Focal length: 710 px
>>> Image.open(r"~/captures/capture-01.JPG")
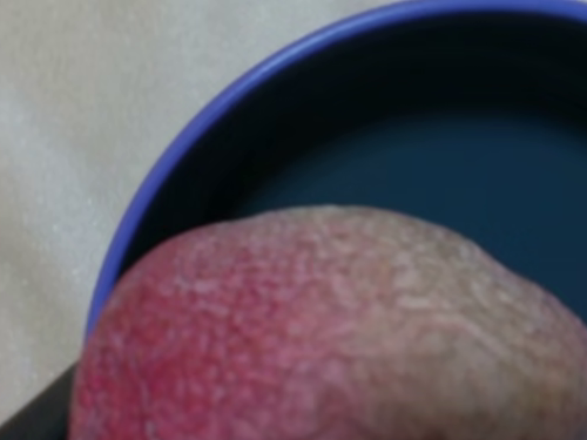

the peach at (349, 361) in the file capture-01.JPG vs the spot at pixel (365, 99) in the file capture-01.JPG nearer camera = peach at (349, 361) in the file capture-01.JPG
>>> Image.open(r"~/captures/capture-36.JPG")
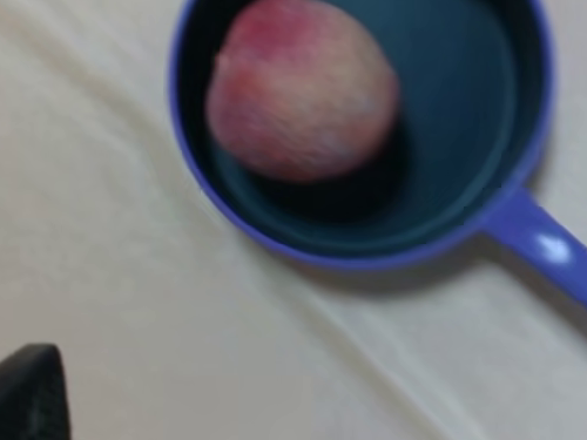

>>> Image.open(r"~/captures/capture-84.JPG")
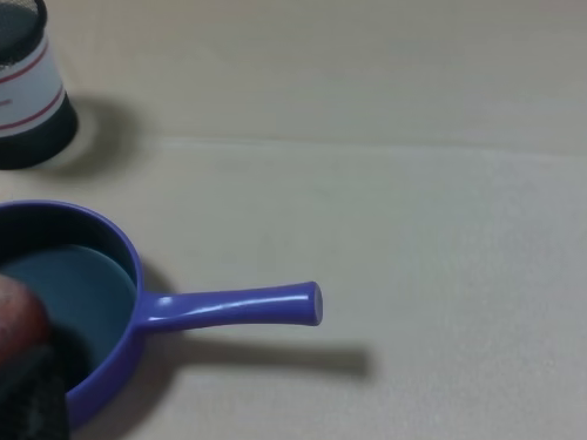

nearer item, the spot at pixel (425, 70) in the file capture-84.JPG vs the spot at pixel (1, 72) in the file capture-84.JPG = spot at pixel (1, 72) in the file capture-84.JPG
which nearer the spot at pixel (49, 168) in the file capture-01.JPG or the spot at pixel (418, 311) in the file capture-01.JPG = spot at pixel (418, 311) in the file capture-01.JPG
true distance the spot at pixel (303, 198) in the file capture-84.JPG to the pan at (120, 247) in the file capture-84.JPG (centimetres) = 13.0
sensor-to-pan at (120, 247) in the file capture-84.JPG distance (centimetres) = 42.7
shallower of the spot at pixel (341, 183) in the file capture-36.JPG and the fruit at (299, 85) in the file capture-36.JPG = fruit at (299, 85) in the file capture-36.JPG
